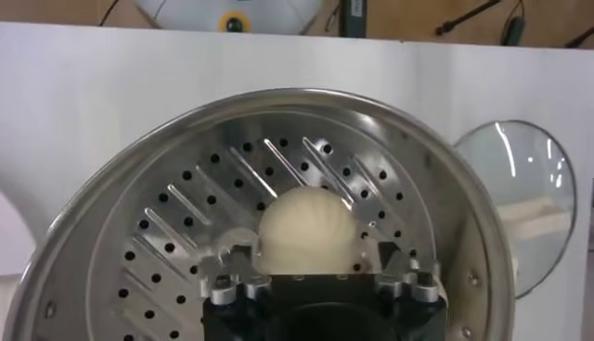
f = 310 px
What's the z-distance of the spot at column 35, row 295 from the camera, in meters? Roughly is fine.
0.14 m

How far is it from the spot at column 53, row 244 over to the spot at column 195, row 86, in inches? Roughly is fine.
10 in

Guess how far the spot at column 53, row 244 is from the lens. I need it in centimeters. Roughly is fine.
14 cm

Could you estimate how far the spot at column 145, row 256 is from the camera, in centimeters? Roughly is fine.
22 cm

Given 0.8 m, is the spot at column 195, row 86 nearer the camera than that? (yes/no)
Yes

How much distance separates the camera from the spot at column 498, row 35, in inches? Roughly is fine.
52 in

